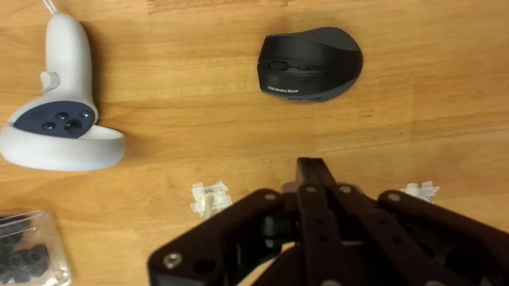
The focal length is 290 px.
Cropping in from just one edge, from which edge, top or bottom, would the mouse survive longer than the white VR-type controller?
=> Bottom
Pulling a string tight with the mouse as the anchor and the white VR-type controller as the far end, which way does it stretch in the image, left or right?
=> Left
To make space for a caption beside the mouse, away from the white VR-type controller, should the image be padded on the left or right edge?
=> Right
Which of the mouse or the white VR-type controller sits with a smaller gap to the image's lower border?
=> The white VR-type controller
